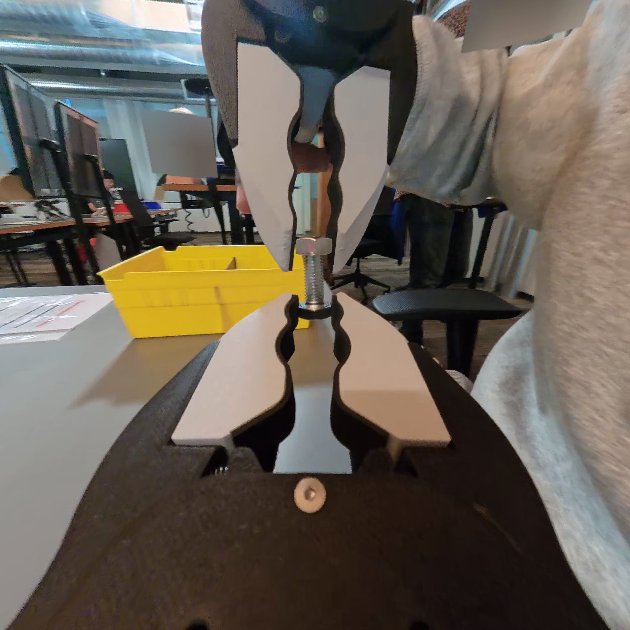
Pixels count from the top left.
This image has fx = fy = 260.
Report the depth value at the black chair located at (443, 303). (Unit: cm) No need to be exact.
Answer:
43 cm
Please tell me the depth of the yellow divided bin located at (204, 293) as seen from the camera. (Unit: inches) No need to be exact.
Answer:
15 in
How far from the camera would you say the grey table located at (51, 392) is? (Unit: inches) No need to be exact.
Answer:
11 in
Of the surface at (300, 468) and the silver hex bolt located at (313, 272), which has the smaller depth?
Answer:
the silver hex bolt located at (313, 272)
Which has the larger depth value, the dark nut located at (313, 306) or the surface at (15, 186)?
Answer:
the surface at (15, 186)
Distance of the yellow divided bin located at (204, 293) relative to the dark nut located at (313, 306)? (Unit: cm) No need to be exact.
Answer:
29 cm
